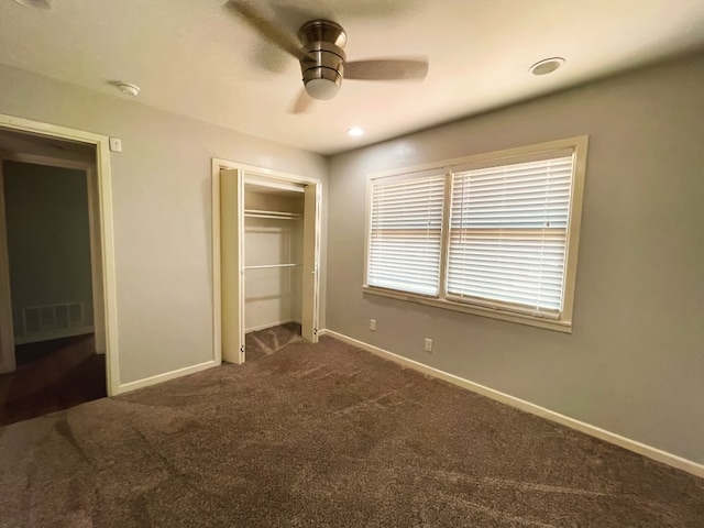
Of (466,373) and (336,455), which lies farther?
(466,373)

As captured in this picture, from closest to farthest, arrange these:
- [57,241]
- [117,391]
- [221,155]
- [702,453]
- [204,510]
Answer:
1. [204,510]
2. [702,453]
3. [117,391]
4. [221,155]
5. [57,241]

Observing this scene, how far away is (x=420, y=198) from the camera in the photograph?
2920mm

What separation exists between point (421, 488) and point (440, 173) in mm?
2463

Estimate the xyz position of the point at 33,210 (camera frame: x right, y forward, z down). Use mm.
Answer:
(-4064, 3611, -681)

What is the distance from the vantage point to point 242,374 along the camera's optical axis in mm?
2777

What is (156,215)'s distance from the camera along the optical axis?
2490mm

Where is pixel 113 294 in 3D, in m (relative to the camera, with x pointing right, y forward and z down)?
(-1.95, 2.32, 0.25)

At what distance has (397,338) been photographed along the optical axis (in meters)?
3.15

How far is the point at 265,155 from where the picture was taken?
3.19 metres

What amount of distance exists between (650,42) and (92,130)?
365 centimetres

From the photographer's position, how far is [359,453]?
1.79 m

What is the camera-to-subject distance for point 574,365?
206 centimetres

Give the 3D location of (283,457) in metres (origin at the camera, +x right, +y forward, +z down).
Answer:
(-0.42, 1.75, 1.19)

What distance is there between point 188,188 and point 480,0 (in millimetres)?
2562

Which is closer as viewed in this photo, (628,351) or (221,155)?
(628,351)

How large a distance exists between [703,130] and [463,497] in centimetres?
243

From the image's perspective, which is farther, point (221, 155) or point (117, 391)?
point (221, 155)

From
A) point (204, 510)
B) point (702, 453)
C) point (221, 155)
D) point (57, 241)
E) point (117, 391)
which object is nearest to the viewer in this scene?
point (204, 510)

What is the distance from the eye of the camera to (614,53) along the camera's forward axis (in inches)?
63.4

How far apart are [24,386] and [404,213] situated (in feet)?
12.6

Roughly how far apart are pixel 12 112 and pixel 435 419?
3652mm

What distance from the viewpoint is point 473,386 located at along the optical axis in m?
2.57
